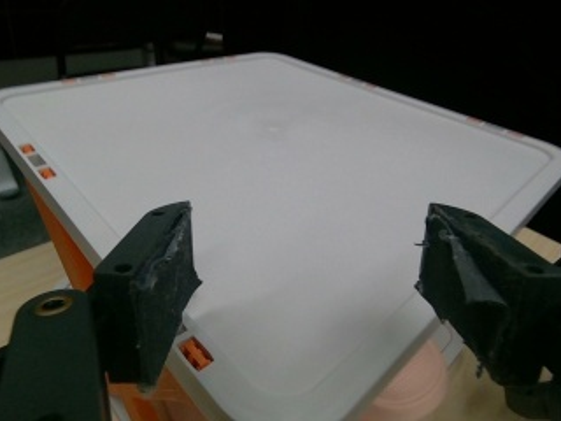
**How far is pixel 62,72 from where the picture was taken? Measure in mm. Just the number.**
1090

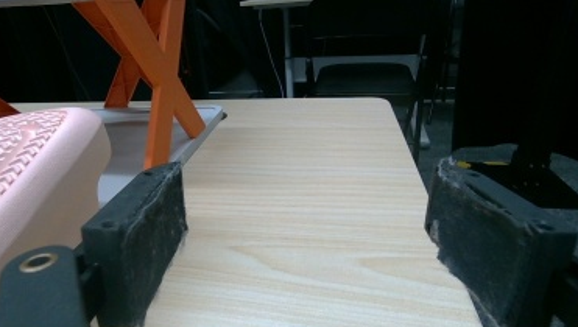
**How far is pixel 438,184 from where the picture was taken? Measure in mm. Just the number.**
90

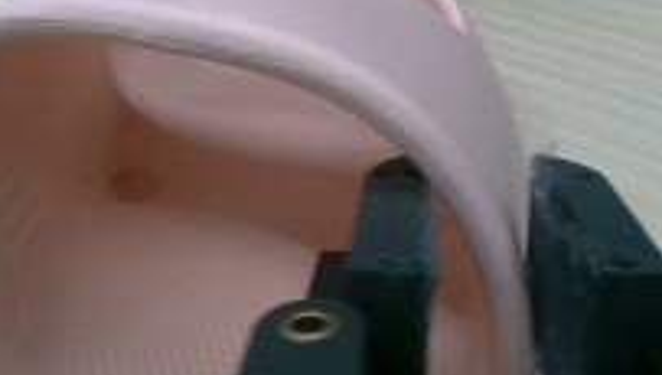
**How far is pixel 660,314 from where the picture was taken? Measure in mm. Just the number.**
69

